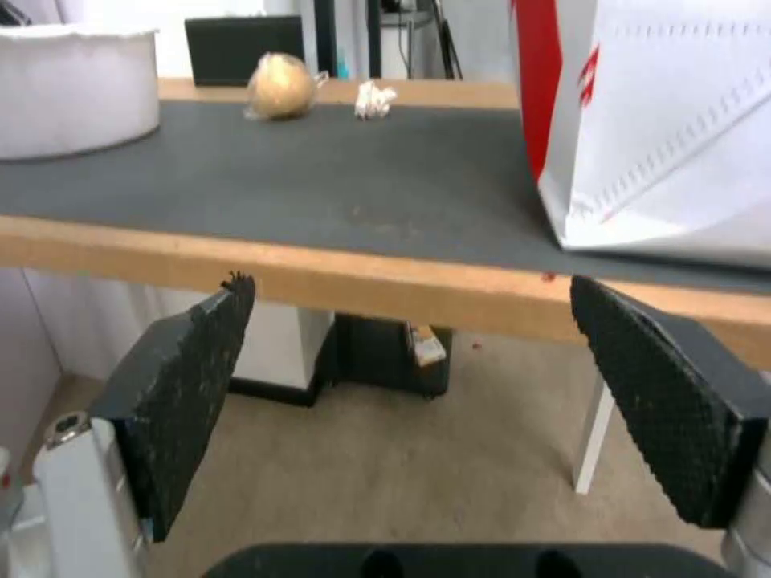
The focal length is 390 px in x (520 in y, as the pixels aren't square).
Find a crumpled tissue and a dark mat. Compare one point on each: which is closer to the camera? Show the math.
Crumpled tissue: pixel (375, 99), depth ≈ 53.4 cm
Dark mat: pixel (321, 185), depth ≈ 35.5 cm
Comparison: 35.5 < 53.4
Closer: dark mat
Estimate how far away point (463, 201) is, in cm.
31.5
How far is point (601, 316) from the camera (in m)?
0.112
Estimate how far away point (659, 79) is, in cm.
20.0
